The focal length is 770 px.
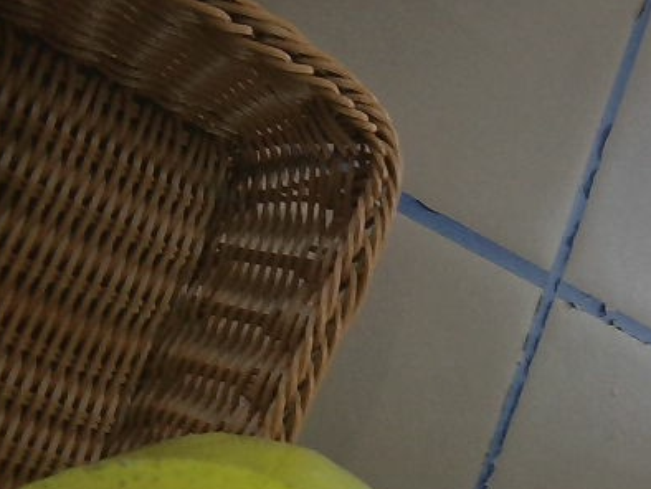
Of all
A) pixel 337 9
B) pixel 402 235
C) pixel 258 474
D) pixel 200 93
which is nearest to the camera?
pixel 258 474

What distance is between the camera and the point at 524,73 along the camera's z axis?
0.399 metres

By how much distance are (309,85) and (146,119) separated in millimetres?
71

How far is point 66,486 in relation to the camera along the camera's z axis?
0.120 metres

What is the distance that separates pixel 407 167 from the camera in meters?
0.367

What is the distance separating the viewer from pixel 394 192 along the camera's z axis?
0.283m

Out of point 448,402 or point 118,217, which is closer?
point 118,217

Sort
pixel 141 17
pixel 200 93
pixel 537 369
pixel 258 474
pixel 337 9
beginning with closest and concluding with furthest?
pixel 258 474 < pixel 141 17 < pixel 200 93 < pixel 337 9 < pixel 537 369

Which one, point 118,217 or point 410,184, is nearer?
point 118,217

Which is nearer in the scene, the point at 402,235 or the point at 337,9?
the point at 337,9

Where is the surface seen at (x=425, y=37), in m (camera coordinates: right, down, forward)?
(0.047, -0.098, 0.367)

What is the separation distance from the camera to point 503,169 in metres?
0.398

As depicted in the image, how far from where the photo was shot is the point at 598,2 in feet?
1.381

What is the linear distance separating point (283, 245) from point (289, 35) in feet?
0.256

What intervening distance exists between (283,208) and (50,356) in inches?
3.99

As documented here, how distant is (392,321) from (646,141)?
0.203m

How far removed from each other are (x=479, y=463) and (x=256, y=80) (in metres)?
0.244

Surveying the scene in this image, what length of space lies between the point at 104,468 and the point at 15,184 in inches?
7.15

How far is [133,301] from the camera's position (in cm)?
30.0

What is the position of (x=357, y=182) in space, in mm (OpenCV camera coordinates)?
(12, -22, 281)

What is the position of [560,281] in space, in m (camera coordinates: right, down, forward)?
(0.132, 0.021, 0.424)

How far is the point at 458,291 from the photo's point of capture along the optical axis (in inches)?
15.33

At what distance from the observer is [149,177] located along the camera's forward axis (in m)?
0.298
